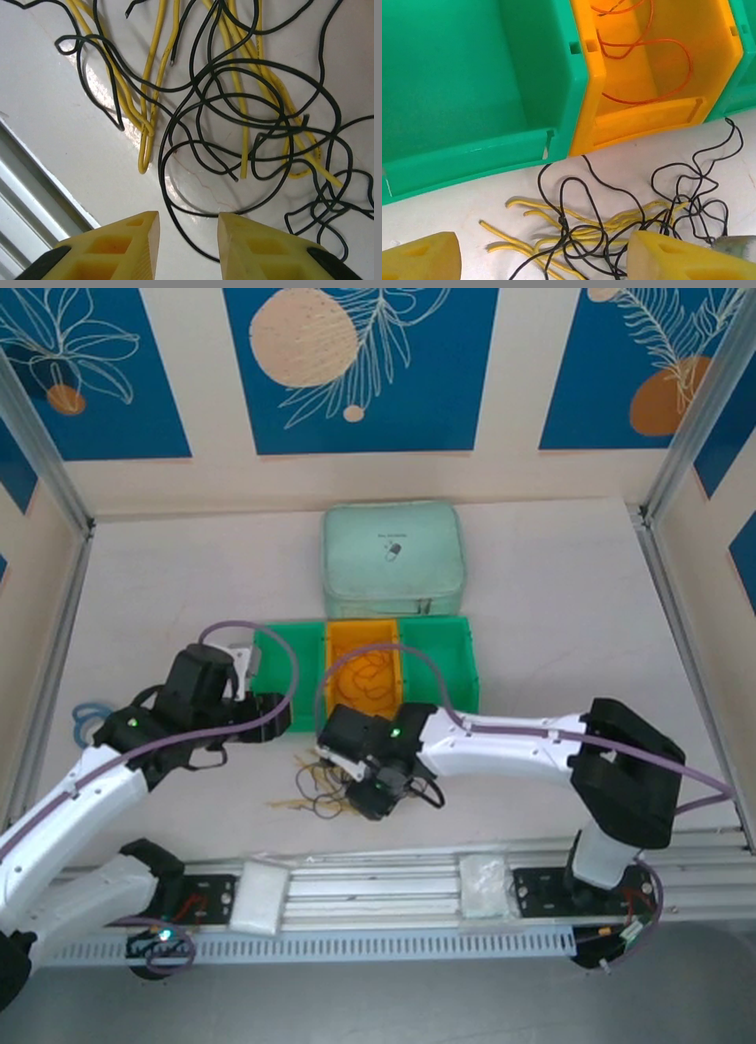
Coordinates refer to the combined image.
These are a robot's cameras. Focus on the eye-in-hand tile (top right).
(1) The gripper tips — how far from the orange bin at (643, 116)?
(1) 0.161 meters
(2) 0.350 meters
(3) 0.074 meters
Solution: (1)
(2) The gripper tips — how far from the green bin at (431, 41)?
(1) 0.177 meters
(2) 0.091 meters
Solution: (1)
